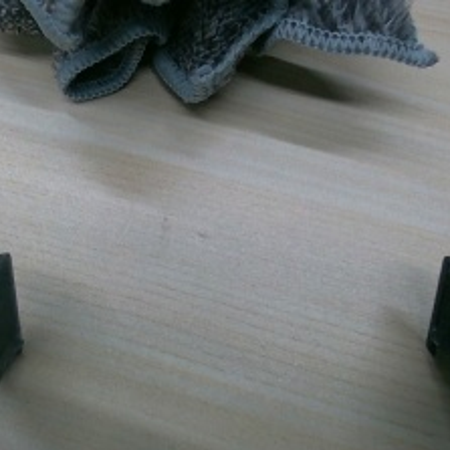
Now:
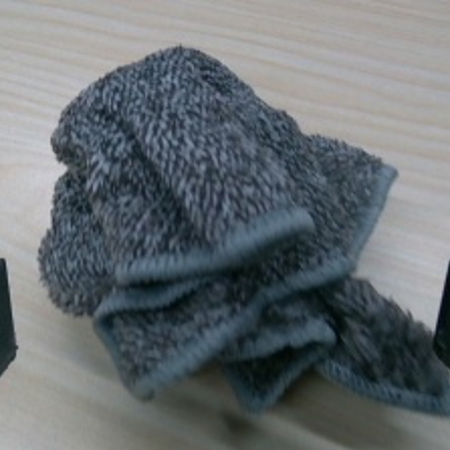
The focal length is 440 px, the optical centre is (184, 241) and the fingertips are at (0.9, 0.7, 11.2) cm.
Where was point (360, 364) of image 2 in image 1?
[317, 11]
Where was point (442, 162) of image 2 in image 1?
out of view
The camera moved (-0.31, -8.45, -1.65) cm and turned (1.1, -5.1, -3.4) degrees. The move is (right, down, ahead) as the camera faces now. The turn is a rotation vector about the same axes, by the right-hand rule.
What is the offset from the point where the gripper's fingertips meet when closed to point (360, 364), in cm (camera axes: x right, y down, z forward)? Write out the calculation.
Match in image 1: (317, 11)
Lens distortion: small
Corrected for the turn = (317, 11) rotated by (-1.1, 5.1, 3.4) degrees = (373, 24)
Disparity in y = 24 − 364 = -340 px
Pixels from centre = 24 − 241 = -217 px
Depth = (focal length × move down − pixels from centre × move ahead) / disparity = (440 × (-8.45) − (-217) × (-1.65)) / (-340) = (-3718 − 358.05) / (-340) = -4076.05 / (-340) = 12.0 cm
Right of the camera = (x − centre x) × depth / focal length = (360 − 184) × 12.0 / 440 = 4.8 cm
Down from the camera = (y − centre y) × depth / focal length = (364 − 241) × 12.0 / 440 = 3.4 cm
From the fingertips = (right, down, depth) − fingertips = (4.8, 3.4, 12.0) − (0.9, 0.7, 11.2) = (3.9, 2.7, 0.8) cm
If I closed now, would that point be between the fingertips? no
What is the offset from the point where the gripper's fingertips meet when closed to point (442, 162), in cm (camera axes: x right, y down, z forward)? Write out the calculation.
Match in image 1: out of view, so can't triangulate
Estimated depth ≈ 18.2 cm
Right of the camera = (x − centre x) × depth / focal length = (442 − 184) × 18.2 / 440 = 10.7 cm
Down from the camera = (y − centre y) × depth / focal length = (162 − 241) × 18.2 / 440 = -3.3 cm
From the fingertips = (right, down, depth) − fingertips = (10.7, -3.3, 18.2) − (0.9, 0.7, 11.2) = (9.8, -4.0, 7.0) cm
If I closed now, would that point be between the fingertips? no
